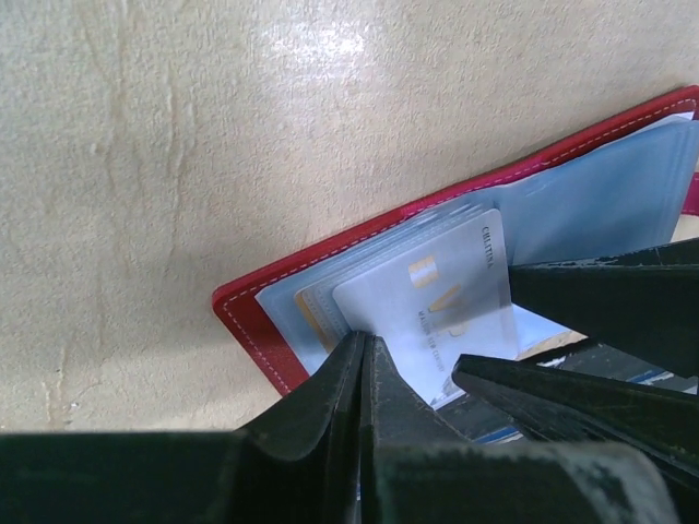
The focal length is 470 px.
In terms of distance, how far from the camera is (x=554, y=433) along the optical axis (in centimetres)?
12.8

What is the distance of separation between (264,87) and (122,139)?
0.029 metres

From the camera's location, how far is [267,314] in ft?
0.452

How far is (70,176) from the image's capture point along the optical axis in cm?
9.7

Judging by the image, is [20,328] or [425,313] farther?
[425,313]

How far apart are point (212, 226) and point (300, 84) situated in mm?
40

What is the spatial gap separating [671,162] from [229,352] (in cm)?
15.5

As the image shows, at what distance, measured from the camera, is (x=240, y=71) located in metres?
0.094

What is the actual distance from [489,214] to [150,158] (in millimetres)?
92

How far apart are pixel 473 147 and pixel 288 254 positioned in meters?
0.058

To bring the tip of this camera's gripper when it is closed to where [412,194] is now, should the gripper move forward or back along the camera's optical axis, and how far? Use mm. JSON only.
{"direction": "back", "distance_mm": 18}

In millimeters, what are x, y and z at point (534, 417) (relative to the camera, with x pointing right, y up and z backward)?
(53, -45, -130)

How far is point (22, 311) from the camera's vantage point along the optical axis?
0.374 ft

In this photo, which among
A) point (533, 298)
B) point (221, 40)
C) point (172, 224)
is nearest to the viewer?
point (221, 40)

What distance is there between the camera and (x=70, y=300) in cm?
11.6

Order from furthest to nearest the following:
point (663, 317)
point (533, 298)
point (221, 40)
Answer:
point (533, 298)
point (663, 317)
point (221, 40)

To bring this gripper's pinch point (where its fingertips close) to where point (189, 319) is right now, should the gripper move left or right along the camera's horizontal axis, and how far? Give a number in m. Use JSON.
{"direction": "left", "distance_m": 0.049}

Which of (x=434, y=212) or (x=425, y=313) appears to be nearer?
(x=434, y=212)

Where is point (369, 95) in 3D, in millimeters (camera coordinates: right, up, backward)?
(5, 37, -106)

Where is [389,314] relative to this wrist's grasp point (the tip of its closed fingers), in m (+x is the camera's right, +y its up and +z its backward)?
(0.008, 0.009, -0.002)

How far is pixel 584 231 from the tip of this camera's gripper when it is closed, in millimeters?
85

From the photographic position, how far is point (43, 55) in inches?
3.25

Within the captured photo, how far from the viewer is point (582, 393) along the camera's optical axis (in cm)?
11.3

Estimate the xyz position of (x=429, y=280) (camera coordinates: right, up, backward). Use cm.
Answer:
(2.6, -0.6, -14.7)

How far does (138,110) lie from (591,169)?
0.405 feet

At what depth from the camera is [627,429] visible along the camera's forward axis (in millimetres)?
102

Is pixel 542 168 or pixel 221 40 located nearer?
pixel 221 40
